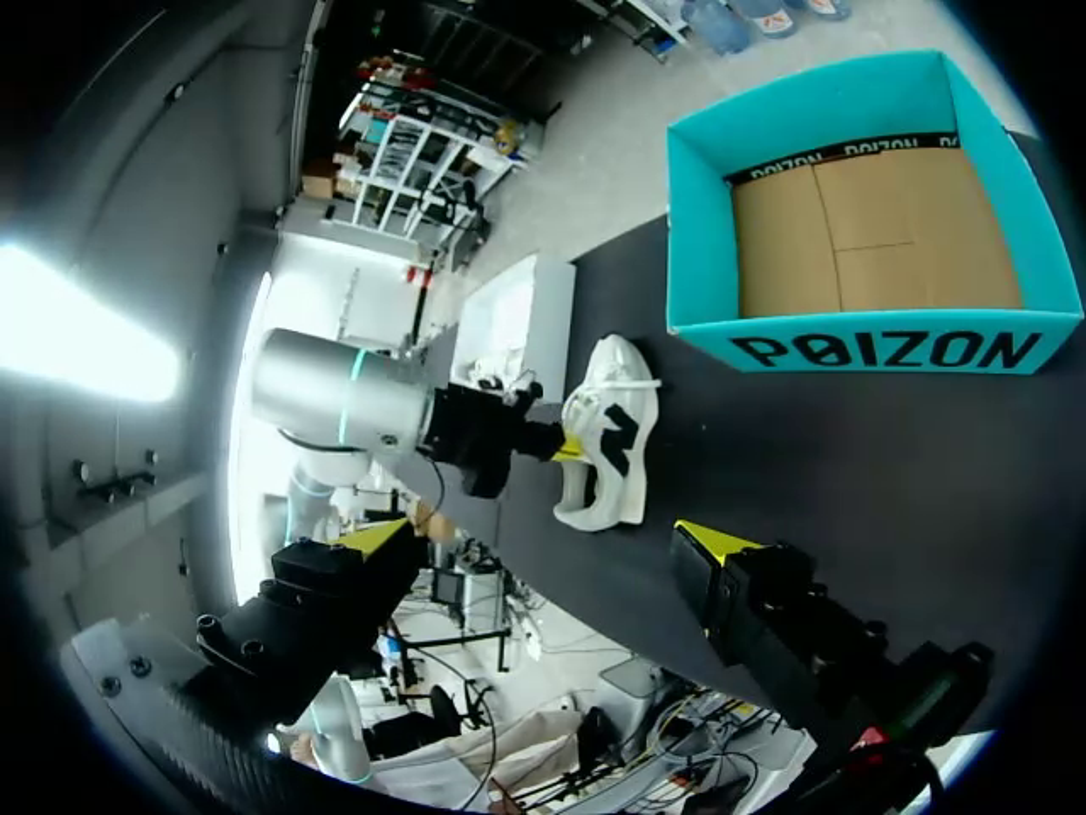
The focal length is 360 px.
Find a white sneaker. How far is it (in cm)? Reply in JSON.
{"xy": [613, 411], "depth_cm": 48.2}
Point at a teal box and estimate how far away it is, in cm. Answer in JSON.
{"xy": [752, 347], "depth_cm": 29.4}
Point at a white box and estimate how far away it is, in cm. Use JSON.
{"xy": [515, 321], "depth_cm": 89.2}
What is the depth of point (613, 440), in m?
0.48
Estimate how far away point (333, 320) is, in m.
4.24
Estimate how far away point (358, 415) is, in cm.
29.8
